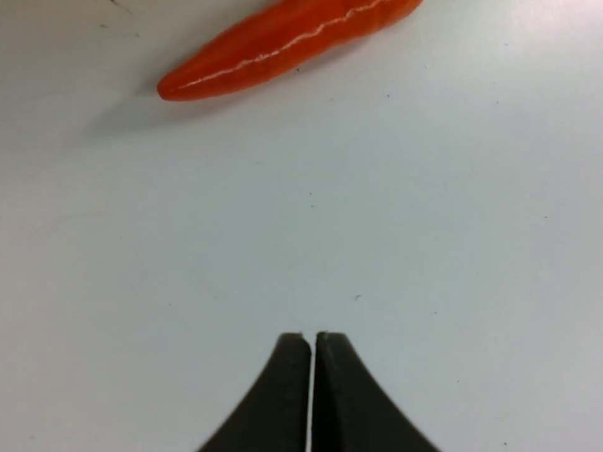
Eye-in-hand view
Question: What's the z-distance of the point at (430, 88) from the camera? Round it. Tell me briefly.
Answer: In this image, the depth of the point at (430, 88) is roughly 12 inches.

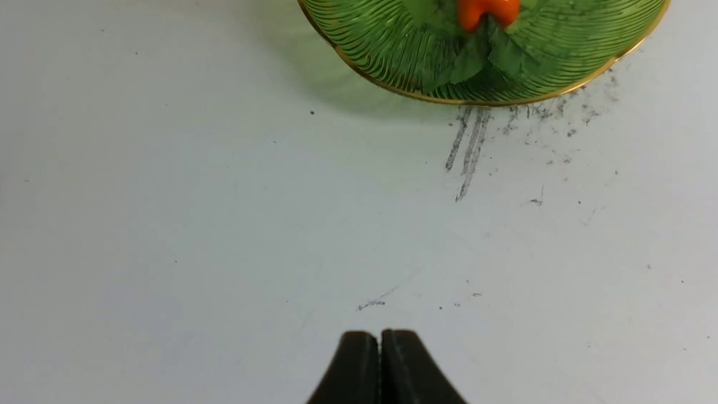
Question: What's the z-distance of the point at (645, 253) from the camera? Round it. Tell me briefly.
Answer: In this image, the depth of the point at (645, 253) is roughly 15 inches.

